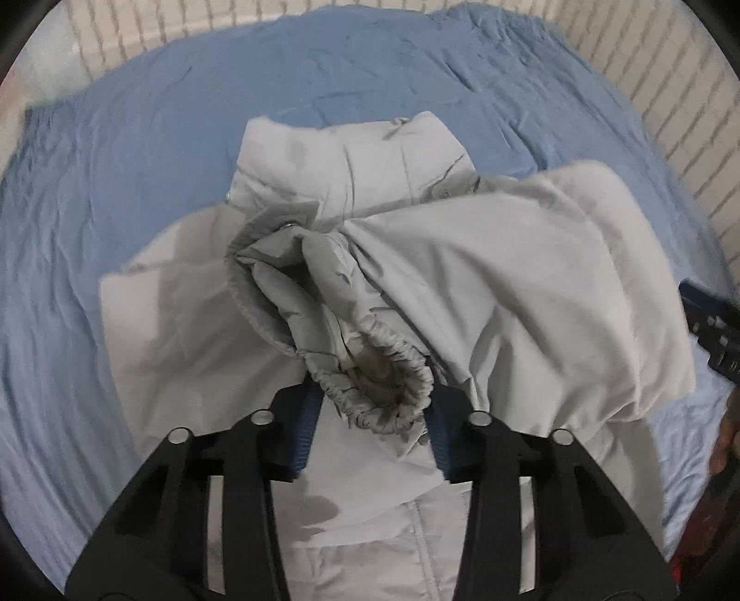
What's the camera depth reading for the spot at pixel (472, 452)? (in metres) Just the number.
0.065
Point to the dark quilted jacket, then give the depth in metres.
not visible
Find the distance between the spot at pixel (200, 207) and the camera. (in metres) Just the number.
0.264
